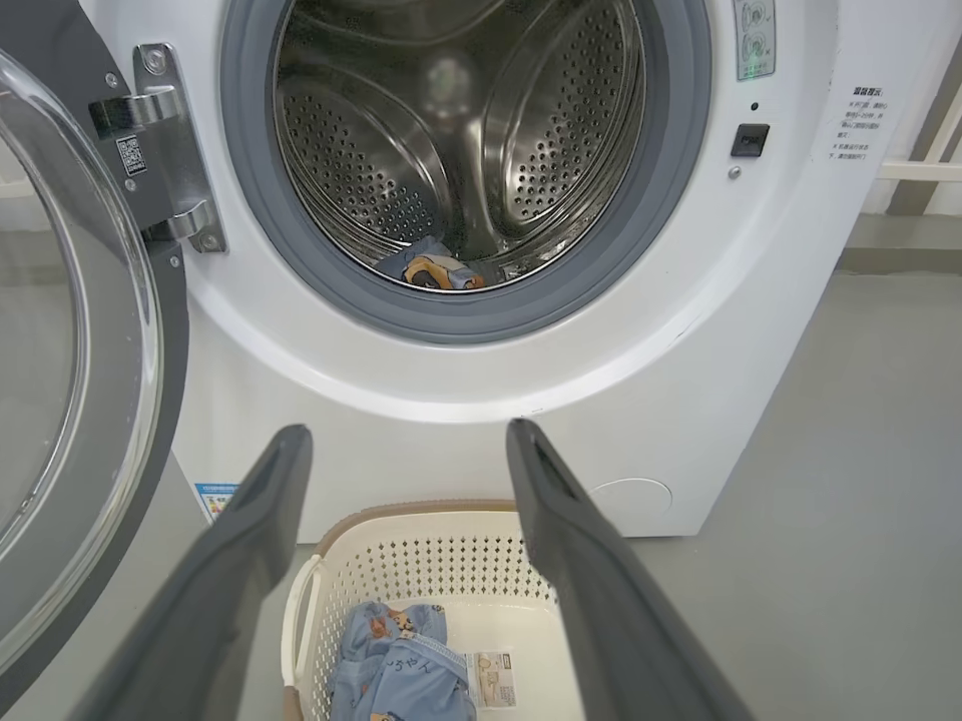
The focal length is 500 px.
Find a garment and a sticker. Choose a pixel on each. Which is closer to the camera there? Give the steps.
Garment: pixel (400, 677), depth ~ 40.6 cm
Sticker: pixel (489, 664), depth ~ 48.3 cm
Depths: 40.6 < 48.3
Answer: garment
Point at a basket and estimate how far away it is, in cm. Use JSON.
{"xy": [409, 554], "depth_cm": 50.9}
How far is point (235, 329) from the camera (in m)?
0.402
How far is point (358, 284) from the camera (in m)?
0.403
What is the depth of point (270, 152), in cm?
33.5
